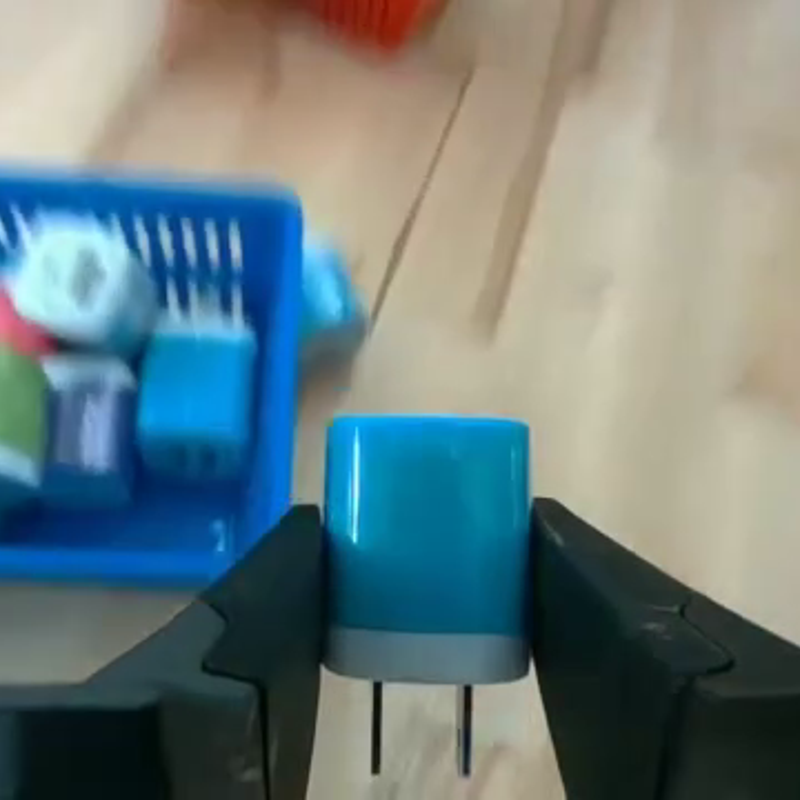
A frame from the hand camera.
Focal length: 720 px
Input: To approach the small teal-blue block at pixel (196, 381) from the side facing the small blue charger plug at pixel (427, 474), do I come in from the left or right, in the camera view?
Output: right
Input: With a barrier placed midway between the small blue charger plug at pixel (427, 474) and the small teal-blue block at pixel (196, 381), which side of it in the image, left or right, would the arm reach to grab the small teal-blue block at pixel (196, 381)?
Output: left
